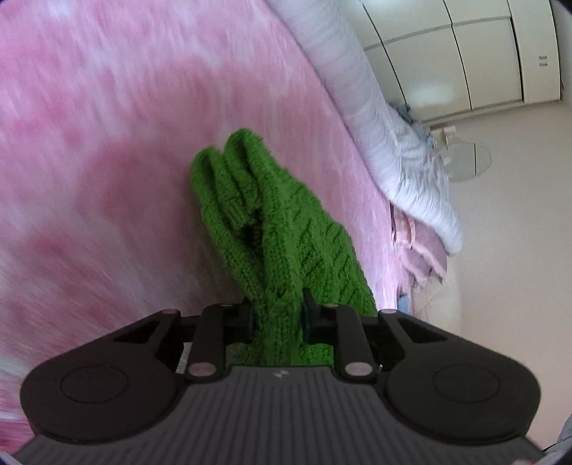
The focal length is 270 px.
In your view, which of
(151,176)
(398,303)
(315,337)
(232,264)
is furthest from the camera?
(398,303)

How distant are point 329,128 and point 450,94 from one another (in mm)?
2116

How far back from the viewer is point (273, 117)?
353mm

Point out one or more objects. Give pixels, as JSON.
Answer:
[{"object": "knit", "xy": [286, 228]}]

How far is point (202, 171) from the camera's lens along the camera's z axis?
0.179 meters

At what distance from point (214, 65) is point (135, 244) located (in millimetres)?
225

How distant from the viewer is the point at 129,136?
15.5 cm

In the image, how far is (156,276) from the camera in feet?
0.515

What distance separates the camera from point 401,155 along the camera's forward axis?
1007 millimetres

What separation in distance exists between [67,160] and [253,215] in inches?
4.66

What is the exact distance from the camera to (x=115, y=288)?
0.129 metres

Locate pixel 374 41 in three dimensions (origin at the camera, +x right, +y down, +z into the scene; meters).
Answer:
(0.735, -1.458, 1.602)

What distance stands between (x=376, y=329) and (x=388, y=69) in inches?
91.42

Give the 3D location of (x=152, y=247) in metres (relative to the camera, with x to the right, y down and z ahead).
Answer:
(-0.083, 0.012, 0.159)

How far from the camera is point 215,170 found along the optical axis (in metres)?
0.172

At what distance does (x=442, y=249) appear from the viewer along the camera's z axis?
3.599 ft

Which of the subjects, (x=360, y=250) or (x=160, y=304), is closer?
(x=160, y=304)

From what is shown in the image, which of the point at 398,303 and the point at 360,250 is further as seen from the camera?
the point at 398,303
